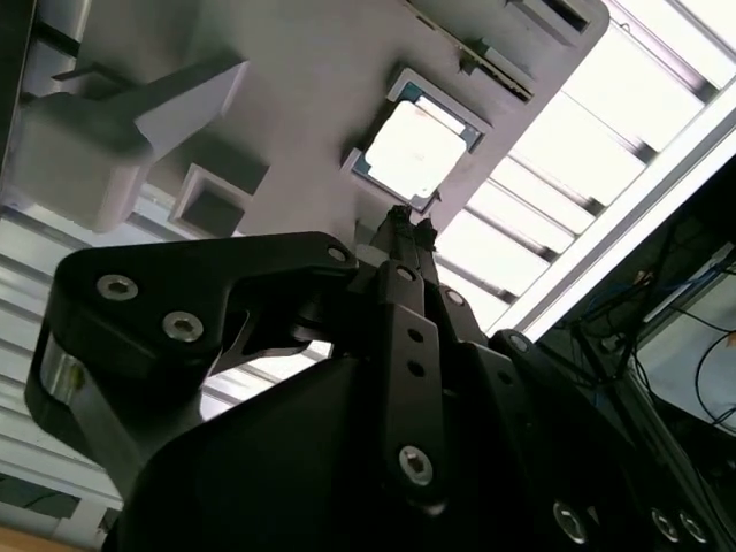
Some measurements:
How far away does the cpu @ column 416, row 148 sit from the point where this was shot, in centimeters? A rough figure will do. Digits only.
24
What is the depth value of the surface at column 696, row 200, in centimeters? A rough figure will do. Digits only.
112
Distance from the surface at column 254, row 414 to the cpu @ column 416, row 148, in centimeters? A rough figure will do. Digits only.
20
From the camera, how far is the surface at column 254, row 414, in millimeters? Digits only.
68
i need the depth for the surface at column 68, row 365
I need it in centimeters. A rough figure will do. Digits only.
8
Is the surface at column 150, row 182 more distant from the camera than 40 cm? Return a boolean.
false
